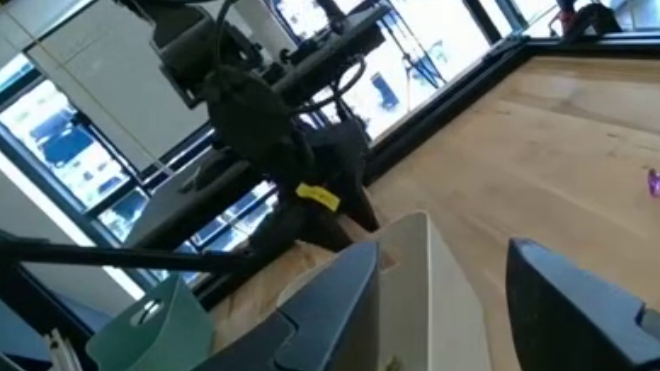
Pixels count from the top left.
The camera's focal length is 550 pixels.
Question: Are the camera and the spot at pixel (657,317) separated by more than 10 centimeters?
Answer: No

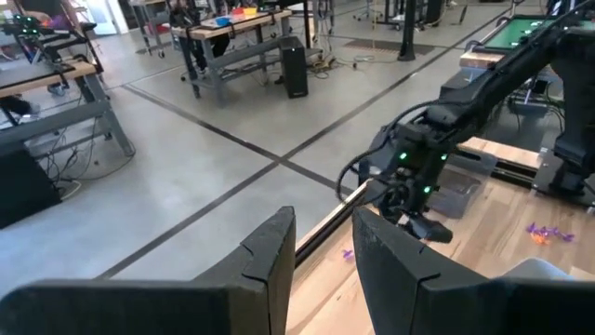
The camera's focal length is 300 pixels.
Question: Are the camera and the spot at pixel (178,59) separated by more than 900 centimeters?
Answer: No

